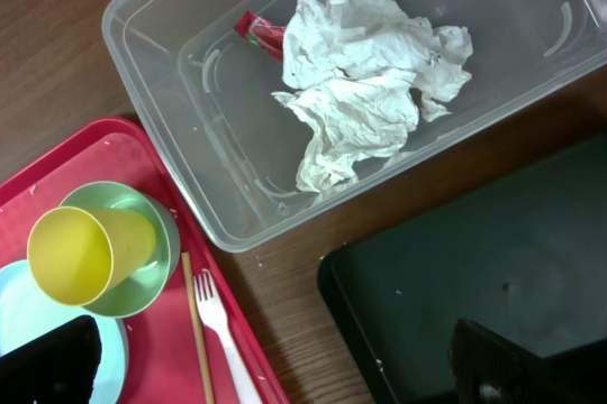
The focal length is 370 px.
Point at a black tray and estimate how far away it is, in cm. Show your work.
Location: (514, 259)
Opposite edges: (473, 192), (545, 355)
Size in pixels = √((545 - 473)² + (355 - 192)²) = 178 px
Real size ≈ 14.5 cm
Depth = focal length · real size / size in pixels = 370 · 14.5 / 178 = 30.1 cm
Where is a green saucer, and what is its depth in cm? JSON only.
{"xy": [132, 296], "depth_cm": 32.5}
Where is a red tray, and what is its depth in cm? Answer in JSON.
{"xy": [109, 153], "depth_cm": 35.6}
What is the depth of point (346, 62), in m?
0.27
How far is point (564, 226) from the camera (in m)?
0.28
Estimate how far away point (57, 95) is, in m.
0.37
